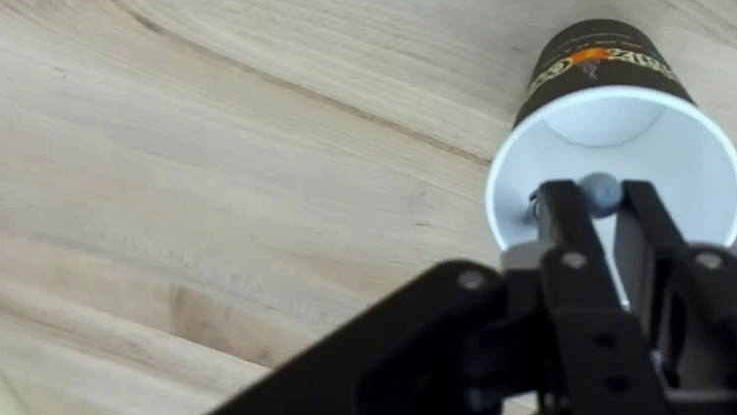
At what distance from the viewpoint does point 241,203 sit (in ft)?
1.351

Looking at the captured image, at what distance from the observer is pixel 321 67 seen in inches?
14.07

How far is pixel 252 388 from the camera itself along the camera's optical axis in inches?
3.89

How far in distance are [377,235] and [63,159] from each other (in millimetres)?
172

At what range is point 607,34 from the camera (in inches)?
11.30

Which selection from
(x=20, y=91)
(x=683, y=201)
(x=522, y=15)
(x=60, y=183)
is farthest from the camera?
(x=60, y=183)

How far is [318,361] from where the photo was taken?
103 millimetres

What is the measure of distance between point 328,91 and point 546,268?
0.255 m

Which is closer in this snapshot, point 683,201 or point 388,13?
point 683,201

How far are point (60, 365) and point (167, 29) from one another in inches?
9.98

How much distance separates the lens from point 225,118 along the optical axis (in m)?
0.384

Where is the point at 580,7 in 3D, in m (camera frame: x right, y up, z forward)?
(0.094, 0.089, 0.315)

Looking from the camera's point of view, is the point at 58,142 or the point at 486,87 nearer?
the point at 486,87

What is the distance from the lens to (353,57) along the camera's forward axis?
13.83 inches

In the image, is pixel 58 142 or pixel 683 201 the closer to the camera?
pixel 683 201

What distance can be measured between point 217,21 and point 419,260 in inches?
6.39

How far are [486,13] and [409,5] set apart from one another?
0.035 m

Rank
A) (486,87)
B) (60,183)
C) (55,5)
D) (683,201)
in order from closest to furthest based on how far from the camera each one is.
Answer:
(683,201) < (486,87) < (55,5) < (60,183)

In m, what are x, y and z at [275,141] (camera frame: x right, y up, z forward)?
(-0.047, 0.034, 0.386)

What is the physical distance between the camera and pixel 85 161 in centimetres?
41.6

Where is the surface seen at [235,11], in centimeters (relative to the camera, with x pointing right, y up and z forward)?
(-6.1, 9.2, 35.1)

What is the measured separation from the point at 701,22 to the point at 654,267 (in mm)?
218

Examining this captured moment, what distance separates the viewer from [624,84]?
0.217 m
